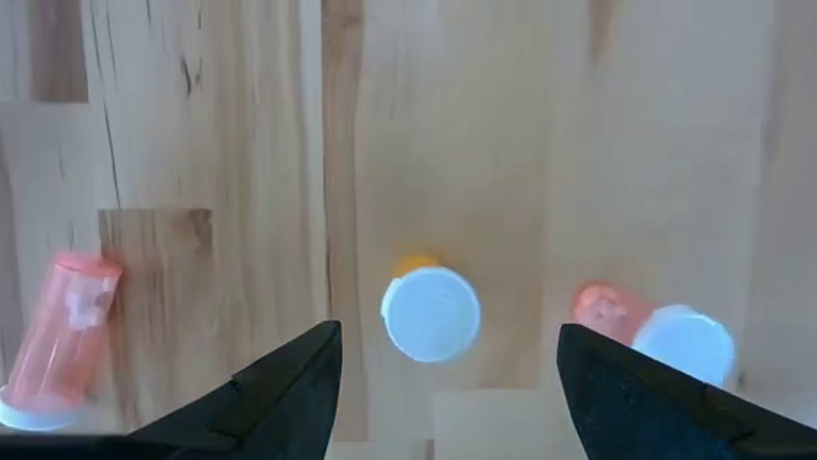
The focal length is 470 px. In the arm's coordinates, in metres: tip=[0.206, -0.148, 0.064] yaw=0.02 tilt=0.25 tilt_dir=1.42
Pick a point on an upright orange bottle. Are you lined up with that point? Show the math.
Upright orange bottle: pixel (431, 313)
Spot straight below the gripper: (448, 321)
Gap right in the image: about -0.005 m
Gap up in the image: about 0.002 m
Image right, in the arm's axes = (cos(yaw), sin(yaw)) = (cos(0.02), sin(0.02)) = (1.000, 0.020)
Image up, in the arm's axes = (-sin(yaw), cos(yaw)) = (-0.020, 1.000)
Move = gap right * image right + gap up * image up = -0.005 * (1.000, 0.020) + 0.002 * (-0.020, 1.000) = (-0.005, 0.002) m
Target = tip + move = (0.206, -0.148) + (-0.005, 0.002) = (0.201, -0.146) m
Distance to move = sqrt((-0.005)^2 + 0.002^2) = 0.005 m
Lined up (within 0.02 m)? 0.005 < 0.02, so yes
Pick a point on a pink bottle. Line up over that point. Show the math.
Pink bottle: pixel (58, 340)
Spot straight below the gripper: (448, 321)
Gap right in the image: about -0.146 m
Gap up in the image: about -0.018 m
Image right, in the arm's axes = (cos(yaw), sin(yaw)) = (cos(0.02), sin(0.02)) = (1.000, 0.020)
Image up, in the arm's axes = (-sin(yaw), cos(yaw)) = (-0.020, 1.000)
Move = gap right * image right + gap up * image up = -0.146 * (1.000, 0.020) + (-0.018) * (-0.020, 1.000) = (-0.146, -0.021) m
Target = tip + move = (0.206, -0.148) + (-0.146, -0.021) = (0.060, -0.169) m
Distance to move = sqrt((-0.146)^2 + (-0.021)^2) = 0.148 m
Lined up before the move (within 0.02 m)? 0.148 >= 0.02, so no
